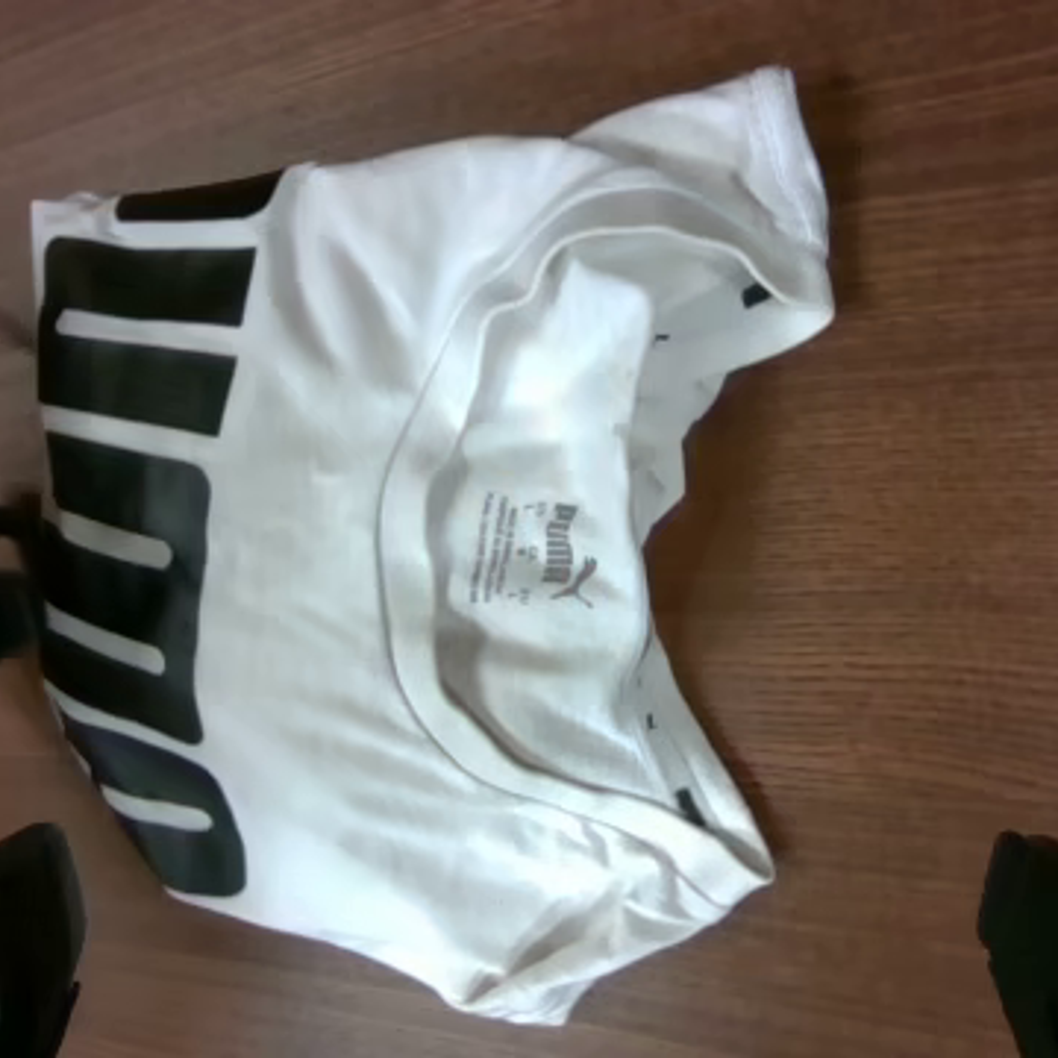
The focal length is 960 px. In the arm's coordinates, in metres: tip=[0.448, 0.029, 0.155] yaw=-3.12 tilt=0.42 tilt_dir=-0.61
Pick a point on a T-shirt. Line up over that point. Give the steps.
T-shirt: at (389, 354)
Going straight down, the gripper lands at: (772, 553)
Error right in the picture ≈ -0.093 m
Error up in the picture ≈ 0.051 m
Picture right, in the arm's axes = (cos(yaw), sin(yaw)) = (cos(-3.12), sin(-3.12)) = (-1.000, -0.022)
Picture up, in the arm's axes = (-sin(yaw), cos(yaw)) = (0.022, -1.000)
Move = error right × picture right + error up × picture up = -0.093 × (-1.000, -0.022) + 0.051 × (0.022, -1.000) = (0.094, -0.049) m
New position = tip + move = (0.448, 0.029) + (0.094, -0.049) = (0.542, -0.020) m
Distance to move = √(0.094² + (-0.049)²) = 0.106 m
Lined up to begin with (within 0.02 m)? 0.106 ≥ 0.02, so no
